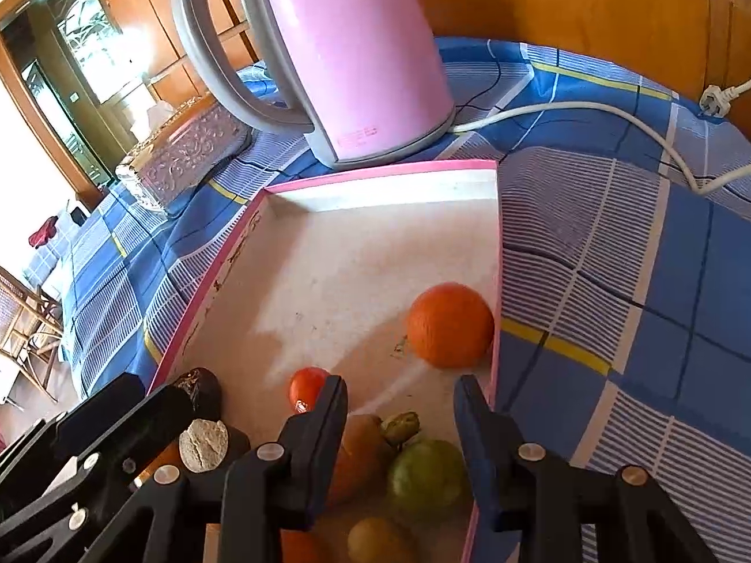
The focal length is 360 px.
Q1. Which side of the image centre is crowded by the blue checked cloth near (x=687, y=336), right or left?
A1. right

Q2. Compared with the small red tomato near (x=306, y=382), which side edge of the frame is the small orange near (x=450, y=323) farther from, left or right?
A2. left

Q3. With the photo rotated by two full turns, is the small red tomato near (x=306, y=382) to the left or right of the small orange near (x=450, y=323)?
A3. left

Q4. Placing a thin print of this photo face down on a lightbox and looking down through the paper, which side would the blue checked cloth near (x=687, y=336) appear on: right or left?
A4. left

